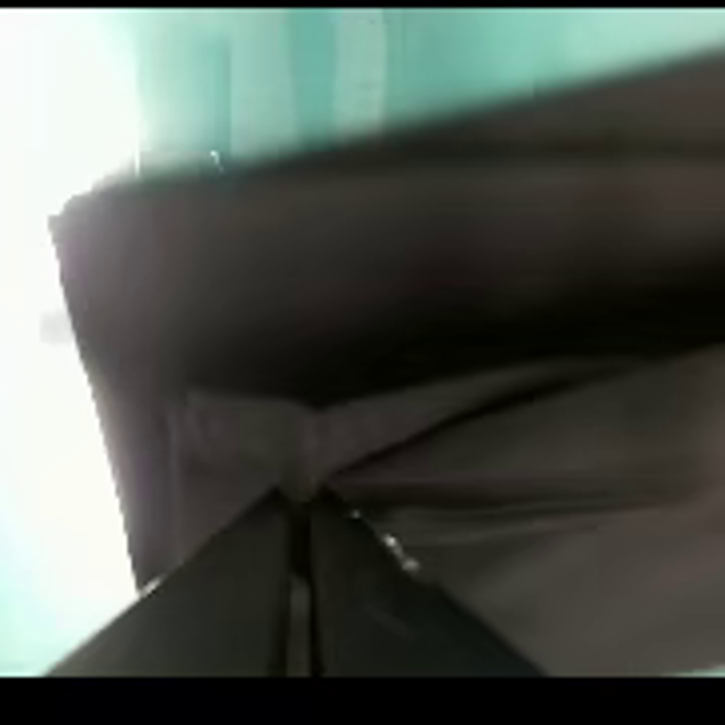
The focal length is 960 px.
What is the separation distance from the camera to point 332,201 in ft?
0.736

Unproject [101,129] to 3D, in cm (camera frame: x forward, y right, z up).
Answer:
(21.7, -6.0, 5.4)

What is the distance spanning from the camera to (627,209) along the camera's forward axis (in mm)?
235

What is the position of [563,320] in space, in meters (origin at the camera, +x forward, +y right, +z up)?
(0.242, 0.050, 0.010)

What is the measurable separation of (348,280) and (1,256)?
82mm

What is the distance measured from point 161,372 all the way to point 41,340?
0.030 meters

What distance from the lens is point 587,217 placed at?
0.234 meters

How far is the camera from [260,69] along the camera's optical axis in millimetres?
220

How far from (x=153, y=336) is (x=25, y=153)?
0.051 meters

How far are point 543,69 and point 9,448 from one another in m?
0.159

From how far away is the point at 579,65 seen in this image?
0.230 metres

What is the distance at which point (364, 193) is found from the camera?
225 mm

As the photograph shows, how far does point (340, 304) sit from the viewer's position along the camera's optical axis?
231mm

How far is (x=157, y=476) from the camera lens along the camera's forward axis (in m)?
0.238

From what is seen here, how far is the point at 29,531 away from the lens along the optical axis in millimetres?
239

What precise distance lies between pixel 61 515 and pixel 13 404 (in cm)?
3.1

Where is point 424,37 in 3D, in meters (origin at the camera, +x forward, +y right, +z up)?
(0.225, 0.014, 0.076)
